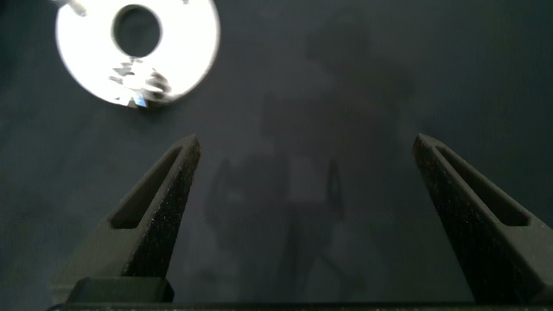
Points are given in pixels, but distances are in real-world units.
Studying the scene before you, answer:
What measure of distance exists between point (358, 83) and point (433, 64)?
80 mm

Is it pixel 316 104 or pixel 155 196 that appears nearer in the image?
pixel 155 196

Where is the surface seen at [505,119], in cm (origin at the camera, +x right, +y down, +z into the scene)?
(22.9, -3.7, 28.4)

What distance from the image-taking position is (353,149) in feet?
0.906

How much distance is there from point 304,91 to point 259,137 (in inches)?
2.49

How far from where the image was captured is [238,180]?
10.63 inches

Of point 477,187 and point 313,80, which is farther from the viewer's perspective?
point 313,80

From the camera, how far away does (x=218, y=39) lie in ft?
0.884

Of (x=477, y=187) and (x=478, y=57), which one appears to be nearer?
(x=477, y=187)

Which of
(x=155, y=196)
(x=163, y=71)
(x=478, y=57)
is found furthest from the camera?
(x=478, y=57)

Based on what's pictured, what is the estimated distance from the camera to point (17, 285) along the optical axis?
0.848 ft

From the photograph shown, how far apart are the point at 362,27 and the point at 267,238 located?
0.749 ft

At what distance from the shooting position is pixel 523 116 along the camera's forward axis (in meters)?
0.285

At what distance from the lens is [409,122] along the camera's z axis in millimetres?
279

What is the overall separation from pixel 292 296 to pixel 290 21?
0.269m

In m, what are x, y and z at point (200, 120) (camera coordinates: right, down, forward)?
(-0.077, -0.034, 0.268)

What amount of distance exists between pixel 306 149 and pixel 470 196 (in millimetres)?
190

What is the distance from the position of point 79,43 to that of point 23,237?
187mm

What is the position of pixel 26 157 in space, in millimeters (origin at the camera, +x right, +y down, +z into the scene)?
(-237, 2, 260)

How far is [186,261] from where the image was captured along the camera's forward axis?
0.267 m

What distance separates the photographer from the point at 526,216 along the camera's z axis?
80mm

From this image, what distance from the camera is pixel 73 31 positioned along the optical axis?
25.6 centimetres

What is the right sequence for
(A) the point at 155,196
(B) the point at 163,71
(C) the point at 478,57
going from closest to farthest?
(A) the point at 155,196, (B) the point at 163,71, (C) the point at 478,57
